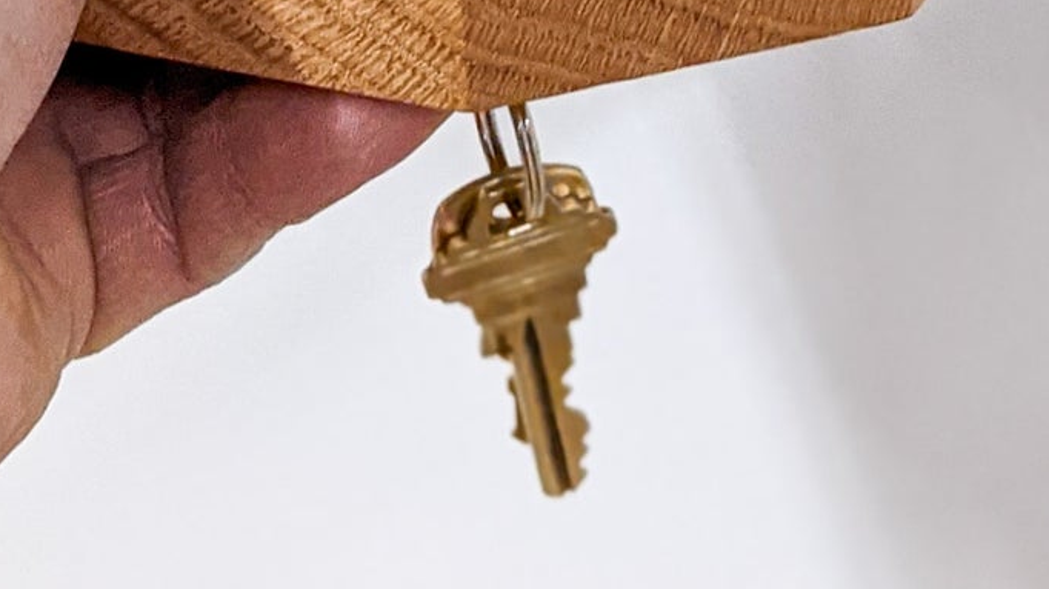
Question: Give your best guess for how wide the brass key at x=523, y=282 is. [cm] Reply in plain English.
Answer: The brass key at x=523, y=282 is roughly 2.6 cm across.

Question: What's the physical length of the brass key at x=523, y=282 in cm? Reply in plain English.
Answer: The physical length of the brass key at x=523, y=282 comes to roughly 5.4 cm.

